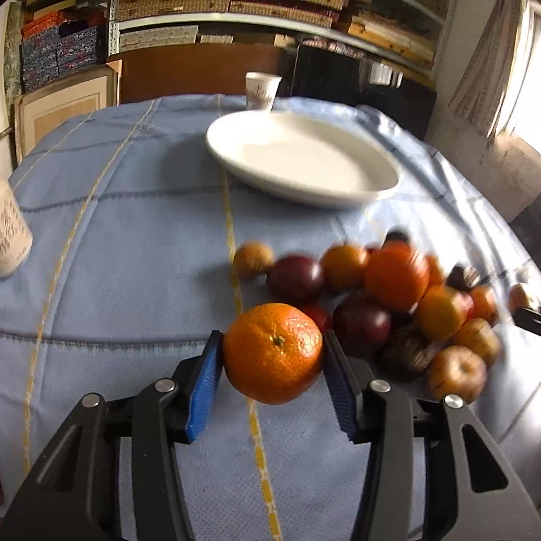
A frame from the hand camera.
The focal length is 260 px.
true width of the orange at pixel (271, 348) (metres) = 0.041
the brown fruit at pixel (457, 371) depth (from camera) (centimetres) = 13.0
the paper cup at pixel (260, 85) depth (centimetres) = 40.4
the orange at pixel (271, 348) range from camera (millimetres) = 96
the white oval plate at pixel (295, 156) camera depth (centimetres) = 32.7
